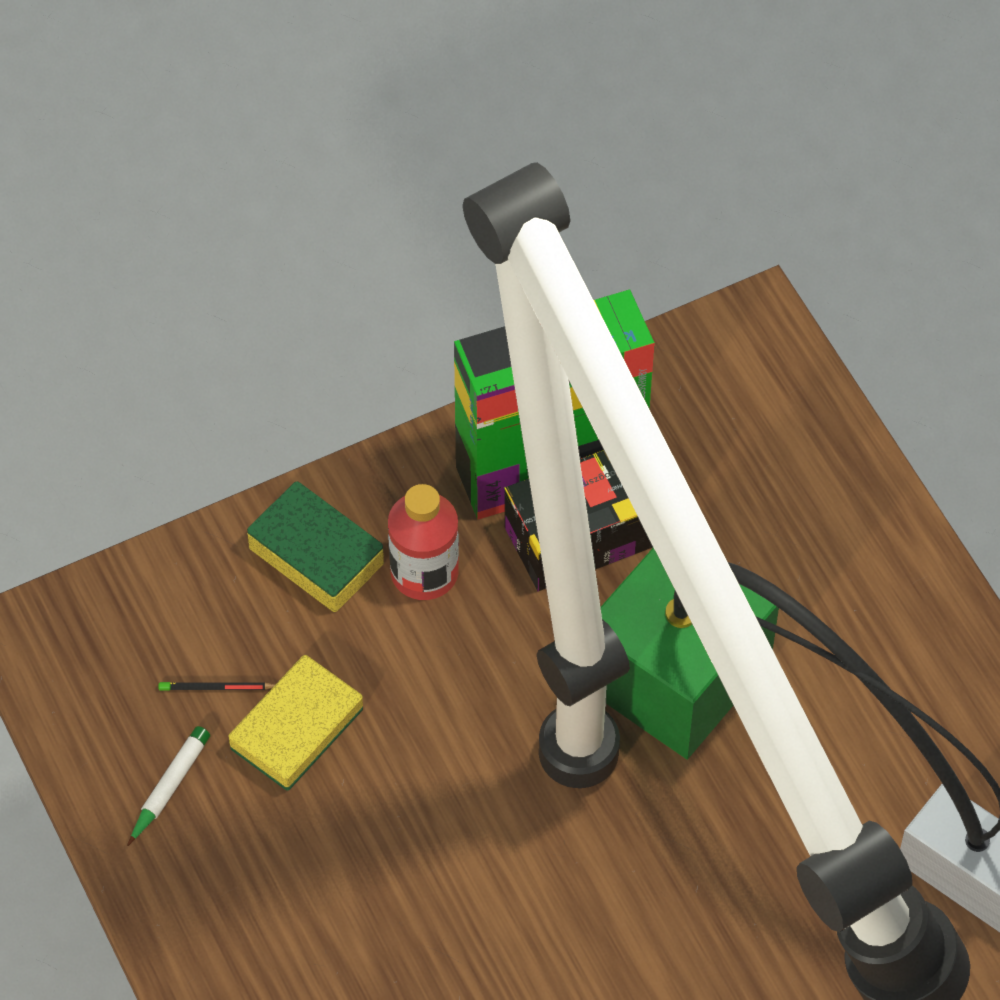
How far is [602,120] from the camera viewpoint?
4322 millimetres

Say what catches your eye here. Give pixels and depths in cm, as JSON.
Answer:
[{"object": "sponge", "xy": [296, 722], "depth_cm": 300.2}, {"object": "marker", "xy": [171, 780], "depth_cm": 298.5}]

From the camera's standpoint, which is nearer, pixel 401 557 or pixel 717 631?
pixel 717 631

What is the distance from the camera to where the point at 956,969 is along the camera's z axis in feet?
7.92

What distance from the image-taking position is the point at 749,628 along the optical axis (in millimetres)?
2363

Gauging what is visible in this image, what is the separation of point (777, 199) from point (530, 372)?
1.74 meters

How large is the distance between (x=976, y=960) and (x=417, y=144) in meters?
1.69

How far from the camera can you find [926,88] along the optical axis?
14.268ft

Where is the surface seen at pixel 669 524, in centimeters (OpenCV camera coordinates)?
(11.6, 1.7, 238.5)

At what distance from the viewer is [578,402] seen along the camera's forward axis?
3024 millimetres

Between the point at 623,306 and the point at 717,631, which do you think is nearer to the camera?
the point at 717,631

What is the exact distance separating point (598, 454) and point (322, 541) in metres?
0.26

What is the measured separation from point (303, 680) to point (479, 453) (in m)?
0.25

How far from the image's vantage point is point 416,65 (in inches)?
171.87

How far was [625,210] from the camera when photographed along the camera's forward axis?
4.25 m

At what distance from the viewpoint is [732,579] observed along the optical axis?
7.806 ft

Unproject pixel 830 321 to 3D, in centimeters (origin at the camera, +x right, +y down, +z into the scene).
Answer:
(39.7, -21.4, 416.9)
